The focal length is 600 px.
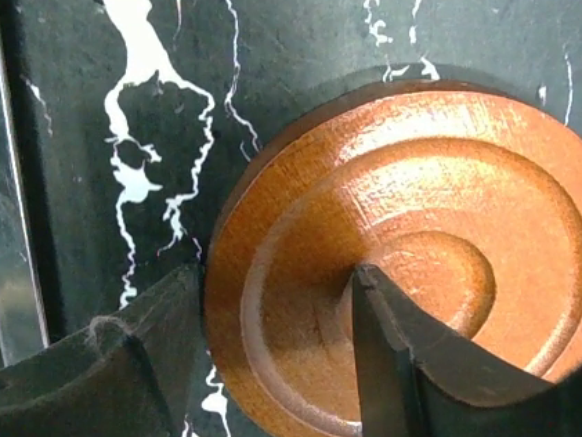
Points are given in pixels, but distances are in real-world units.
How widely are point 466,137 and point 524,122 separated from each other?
0.013 m

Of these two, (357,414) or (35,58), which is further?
(357,414)

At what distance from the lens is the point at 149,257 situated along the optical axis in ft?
0.490

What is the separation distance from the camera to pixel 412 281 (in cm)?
15.1

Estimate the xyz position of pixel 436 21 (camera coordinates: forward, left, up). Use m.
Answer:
(0.132, -0.032, 0.044)

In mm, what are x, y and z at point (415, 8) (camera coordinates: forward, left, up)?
(130, -27, 46)

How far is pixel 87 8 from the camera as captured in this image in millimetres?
124

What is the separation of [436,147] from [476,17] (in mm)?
30

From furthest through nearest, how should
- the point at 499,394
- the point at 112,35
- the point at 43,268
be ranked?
the point at 43,268 > the point at 112,35 > the point at 499,394

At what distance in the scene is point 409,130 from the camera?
130 mm

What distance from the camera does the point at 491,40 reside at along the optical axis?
0.135 m

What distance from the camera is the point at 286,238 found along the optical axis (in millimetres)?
141

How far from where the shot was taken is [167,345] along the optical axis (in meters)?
0.111

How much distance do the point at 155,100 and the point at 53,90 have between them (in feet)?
0.071

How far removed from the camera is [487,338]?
158 mm

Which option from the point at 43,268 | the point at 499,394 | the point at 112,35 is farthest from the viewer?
the point at 43,268

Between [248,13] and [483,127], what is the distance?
0.187ft

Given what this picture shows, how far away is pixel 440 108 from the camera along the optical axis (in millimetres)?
129

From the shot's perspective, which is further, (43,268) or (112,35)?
(43,268)

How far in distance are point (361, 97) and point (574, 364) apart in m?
0.097

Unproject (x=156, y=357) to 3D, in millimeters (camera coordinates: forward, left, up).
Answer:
(102, 22, -23)

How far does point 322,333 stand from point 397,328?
0.057 metres

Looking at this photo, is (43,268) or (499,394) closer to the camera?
(499,394)
